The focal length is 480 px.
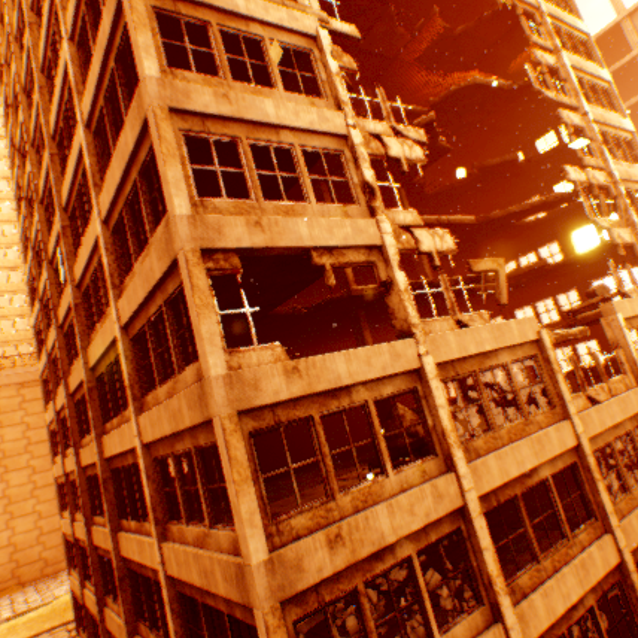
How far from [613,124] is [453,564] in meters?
21.5

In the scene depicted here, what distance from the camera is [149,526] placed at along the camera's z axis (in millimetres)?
12506

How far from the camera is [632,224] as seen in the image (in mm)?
20386

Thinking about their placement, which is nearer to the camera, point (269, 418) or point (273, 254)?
point (269, 418)

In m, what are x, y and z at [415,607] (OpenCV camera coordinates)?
(2.30, 6.92, 11.64)

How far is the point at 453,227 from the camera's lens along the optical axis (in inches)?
898

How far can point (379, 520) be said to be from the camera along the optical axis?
898cm

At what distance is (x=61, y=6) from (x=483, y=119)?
20.4 metres

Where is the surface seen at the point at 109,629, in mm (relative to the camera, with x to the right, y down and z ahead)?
(-8064, 11940, 18513)

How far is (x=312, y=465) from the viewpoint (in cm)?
1978

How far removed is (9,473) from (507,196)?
4664cm

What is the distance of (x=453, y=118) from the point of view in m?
24.5

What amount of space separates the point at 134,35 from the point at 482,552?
41.5 ft

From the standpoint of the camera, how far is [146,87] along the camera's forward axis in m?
9.08

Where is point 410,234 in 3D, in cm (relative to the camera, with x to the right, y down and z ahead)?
(236, -218, 1231)

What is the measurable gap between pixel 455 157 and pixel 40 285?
24.7 meters

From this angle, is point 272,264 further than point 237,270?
Yes

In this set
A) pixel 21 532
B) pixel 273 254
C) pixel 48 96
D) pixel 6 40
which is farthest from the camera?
pixel 21 532

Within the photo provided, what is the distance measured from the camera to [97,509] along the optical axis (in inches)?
760

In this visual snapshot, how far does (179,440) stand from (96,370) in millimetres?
7702

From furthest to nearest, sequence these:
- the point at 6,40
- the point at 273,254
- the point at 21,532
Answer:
the point at 21,532 > the point at 6,40 > the point at 273,254

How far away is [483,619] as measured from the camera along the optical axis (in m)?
9.77
